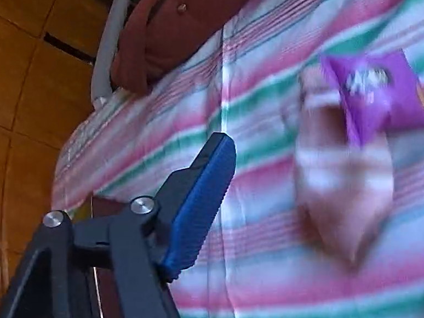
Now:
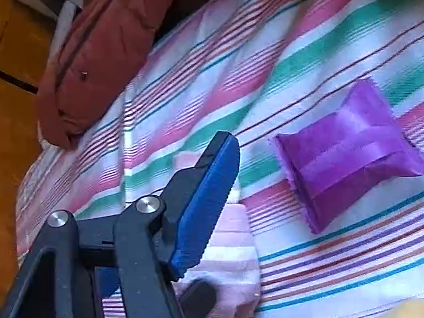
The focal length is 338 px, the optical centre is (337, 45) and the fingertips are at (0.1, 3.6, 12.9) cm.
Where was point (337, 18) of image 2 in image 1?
out of view
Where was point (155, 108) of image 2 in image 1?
[265, 39]
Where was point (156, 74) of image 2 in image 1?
[263, 10]
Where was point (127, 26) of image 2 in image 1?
out of view
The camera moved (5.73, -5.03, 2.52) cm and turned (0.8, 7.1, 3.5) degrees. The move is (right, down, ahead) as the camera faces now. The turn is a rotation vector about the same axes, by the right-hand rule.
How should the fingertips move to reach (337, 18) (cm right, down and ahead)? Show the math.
In image 1: out of view, so can't triangulate
Estimated depth: about 19.1 cm
Right of the camera = (x - centre x) * depth / focal length = (337 - 337) * 19.1 / 338 = 0.0 cm
Down from the camera = (y - centre y) * depth / focal length = (18 - 45) * 19.1 / 338 = -1.5 cm
Offset = (right, down, depth) - fingertips = (0.0, -1.5, 19.1) - (0.1, 3.6, 12.9) = (-0.1, -5.1, 6.2) cm
Between the fingers? no
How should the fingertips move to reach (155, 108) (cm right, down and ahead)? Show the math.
In image 1: (265, 39)
Lens distortion: too large to triangulate
Estimated depth: about 26.0 cm
Right of the camera: about -15.9 cm
Down from the camera: about 5.5 cm
Offset = (right, down, depth) - fingertips = (-15.9, 5.5, 26.0) - (0.1, 3.6, 12.9) = (-16.0, 1.9, 13.1) cm
Between the fingers? no
